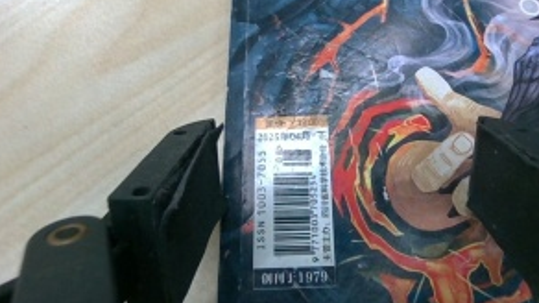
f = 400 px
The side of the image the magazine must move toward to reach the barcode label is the left.
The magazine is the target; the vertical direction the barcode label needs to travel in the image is up.
